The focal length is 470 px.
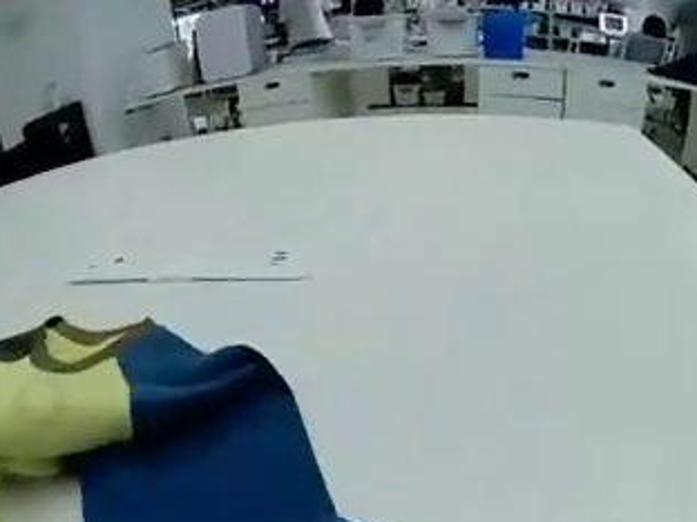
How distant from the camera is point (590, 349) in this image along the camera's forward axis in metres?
0.27

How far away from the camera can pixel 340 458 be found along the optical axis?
22.3 cm

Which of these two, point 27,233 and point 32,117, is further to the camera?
point 32,117

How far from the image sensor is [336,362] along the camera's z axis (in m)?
0.29

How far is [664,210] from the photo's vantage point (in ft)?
1.44

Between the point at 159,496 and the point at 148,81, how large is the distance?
2.69 m

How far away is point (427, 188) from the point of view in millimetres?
535

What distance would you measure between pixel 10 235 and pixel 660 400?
0.94 meters

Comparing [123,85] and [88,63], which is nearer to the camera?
[88,63]

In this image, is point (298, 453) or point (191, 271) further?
point (191, 271)

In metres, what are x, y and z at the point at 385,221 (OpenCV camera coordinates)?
(0.036, -0.039, 0.463)

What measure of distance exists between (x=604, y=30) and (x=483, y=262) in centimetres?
514.1

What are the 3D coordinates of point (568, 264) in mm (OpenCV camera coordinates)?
(180, -2, 359)

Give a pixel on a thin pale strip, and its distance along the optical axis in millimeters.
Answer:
(193, 268), 432 millimeters

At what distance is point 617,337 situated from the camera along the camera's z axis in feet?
0.89

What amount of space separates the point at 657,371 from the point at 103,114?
9.590 ft

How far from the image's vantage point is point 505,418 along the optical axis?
0.23 m

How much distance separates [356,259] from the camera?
402 mm
